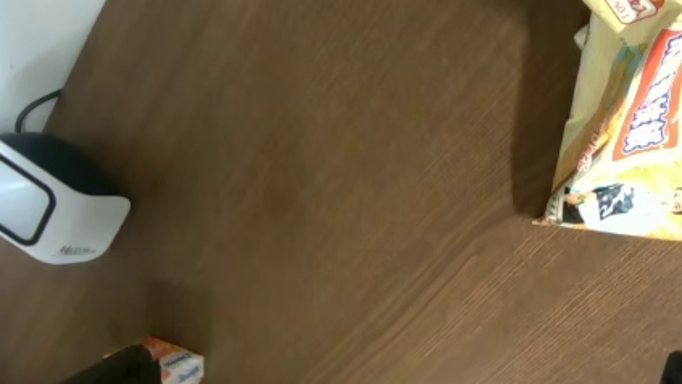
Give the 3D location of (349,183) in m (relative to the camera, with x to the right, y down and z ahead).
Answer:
(0.008, -0.007, 0.429)

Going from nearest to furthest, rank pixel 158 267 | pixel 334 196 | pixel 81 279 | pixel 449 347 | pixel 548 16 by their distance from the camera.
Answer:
pixel 548 16, pixel 449 347, pixel 334 196, pixel 158 267, pixel 81 279

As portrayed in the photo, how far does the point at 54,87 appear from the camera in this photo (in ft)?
1.879

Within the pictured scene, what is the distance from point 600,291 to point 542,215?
0.066 meters

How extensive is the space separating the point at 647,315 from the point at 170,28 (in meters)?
0.463

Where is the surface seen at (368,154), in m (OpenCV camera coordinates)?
(0.023, -0.030, 0.418)

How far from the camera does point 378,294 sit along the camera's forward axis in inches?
16.90

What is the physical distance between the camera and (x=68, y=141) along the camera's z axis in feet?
1.904

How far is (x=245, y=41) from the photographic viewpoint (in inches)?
18.16

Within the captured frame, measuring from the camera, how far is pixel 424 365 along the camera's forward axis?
1.368 feet

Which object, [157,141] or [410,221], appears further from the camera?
[157,141]

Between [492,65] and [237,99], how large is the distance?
0.226 metres

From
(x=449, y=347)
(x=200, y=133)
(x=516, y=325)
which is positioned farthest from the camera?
(x=200, y=133)

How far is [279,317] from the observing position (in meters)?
0.479

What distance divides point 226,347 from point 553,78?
378 mm

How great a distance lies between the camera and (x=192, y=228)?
515mm

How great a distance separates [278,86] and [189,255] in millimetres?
189

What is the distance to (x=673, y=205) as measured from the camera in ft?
0.966

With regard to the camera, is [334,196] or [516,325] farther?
[334,196]

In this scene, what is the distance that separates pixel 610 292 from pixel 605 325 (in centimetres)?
2.4

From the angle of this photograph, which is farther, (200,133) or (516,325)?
(200,133)

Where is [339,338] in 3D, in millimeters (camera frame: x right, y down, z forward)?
(0, 124, 452)

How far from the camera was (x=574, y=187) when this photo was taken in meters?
0.298
